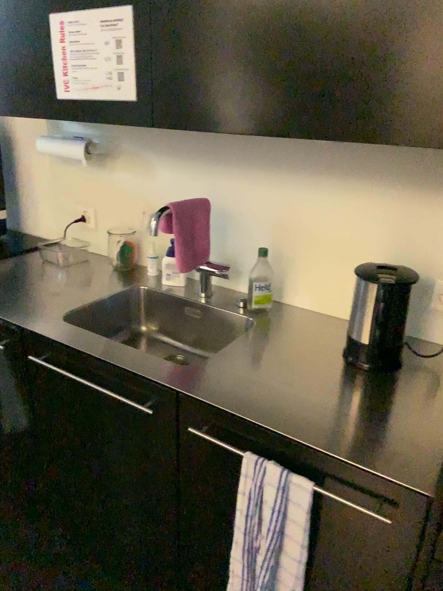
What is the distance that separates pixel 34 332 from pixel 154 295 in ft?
1.48

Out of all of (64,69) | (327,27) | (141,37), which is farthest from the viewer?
(64,69)

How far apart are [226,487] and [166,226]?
73cm

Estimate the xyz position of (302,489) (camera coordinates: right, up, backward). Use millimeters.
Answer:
(160, -392, -960)

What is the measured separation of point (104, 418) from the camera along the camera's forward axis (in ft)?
4.30

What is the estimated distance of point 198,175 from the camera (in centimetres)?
164

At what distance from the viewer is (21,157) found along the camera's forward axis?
2.12 metres

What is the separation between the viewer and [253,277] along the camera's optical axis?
152cm

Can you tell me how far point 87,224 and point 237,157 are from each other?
2.54ft

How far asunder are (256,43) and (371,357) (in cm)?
75

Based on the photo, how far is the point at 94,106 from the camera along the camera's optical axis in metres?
1.34

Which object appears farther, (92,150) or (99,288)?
(92,150)

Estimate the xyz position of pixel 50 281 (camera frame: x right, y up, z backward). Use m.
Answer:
(-0.59, 0.03, -1.71)

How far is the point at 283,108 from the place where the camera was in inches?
40.9

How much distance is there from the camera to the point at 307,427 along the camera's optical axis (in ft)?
3.25

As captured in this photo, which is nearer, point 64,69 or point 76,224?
point 64,69

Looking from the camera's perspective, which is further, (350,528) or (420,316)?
(420,316)

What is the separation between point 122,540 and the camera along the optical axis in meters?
1.45

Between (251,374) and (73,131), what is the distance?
4.06 ft

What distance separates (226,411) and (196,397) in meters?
0.08

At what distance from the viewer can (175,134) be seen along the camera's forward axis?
164 cm

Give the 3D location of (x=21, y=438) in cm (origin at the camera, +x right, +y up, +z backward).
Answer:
(-66, -50, -163)

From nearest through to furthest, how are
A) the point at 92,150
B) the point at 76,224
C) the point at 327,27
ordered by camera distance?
the point at 327,27 → the point at 92,150 → the point at 76,224
